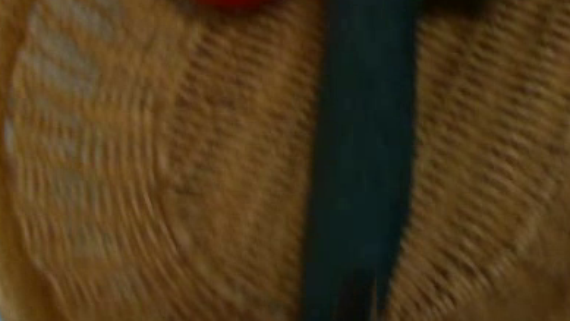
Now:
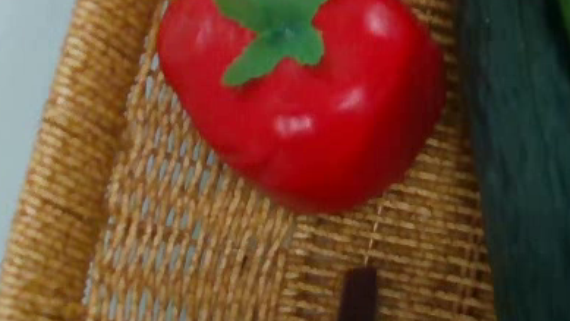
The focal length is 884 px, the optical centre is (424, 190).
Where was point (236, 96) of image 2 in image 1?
out of view
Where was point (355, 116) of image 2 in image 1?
out of view
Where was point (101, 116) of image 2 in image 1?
out of view
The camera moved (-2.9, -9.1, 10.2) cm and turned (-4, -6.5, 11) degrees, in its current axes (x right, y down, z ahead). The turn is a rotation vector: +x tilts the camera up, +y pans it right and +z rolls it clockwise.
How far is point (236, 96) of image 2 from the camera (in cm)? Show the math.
Match in image 1: out of view, so can't triangulate
Depth by eye ≈ 22.1 cm
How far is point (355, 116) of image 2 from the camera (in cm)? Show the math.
Match in image 1: out of view, so can't triangulate
Depth by eye ≈ 22.0 cm
